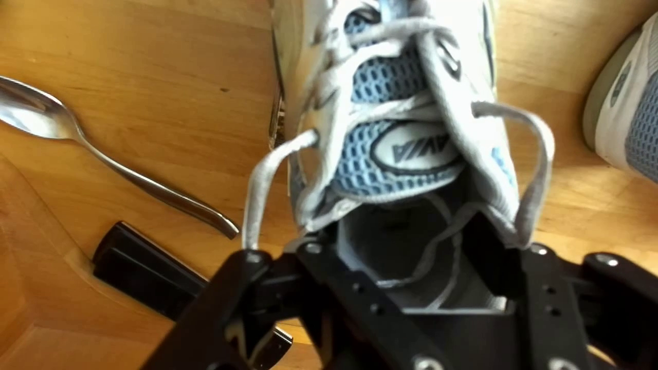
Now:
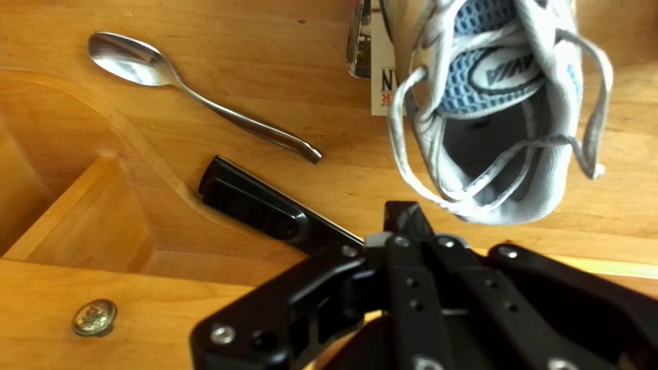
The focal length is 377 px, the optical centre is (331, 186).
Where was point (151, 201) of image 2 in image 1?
[33, 268]
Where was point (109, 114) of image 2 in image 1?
out of view
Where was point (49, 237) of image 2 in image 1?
out of view
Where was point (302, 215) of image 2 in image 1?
hidden
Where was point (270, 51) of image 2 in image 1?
[188, 115]
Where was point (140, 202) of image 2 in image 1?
[19, 268]
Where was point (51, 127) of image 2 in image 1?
out of view
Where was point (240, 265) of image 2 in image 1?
[134, 352]
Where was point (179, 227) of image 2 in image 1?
[64, 301]
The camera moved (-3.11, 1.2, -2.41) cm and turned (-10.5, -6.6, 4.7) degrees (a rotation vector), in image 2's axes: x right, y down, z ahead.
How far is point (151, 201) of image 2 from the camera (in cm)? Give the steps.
In image 1: (33, 268)
Lens distortion: small
With the camera's turn undone = (33, 268) rotated by (10.5, 6.6, -4.7) degrees = (108, 214)
Parallax in x = 108 − 151 = -43 px
Pixels from centre = 108 − 331 = -223 px
Depth = (focal length × move right − pixels from centre × move ahead) / parallax = (377 × (-3.11) − (-223) × (-2.41)) / (-43) = (-1172.47 − 537.43) / (-43) = -1709.9 / (-43) = 39.8 cm
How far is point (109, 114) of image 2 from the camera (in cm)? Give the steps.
In image 1: out of view, so can't triangulate
Depth by eye ≈ 34.4 cm
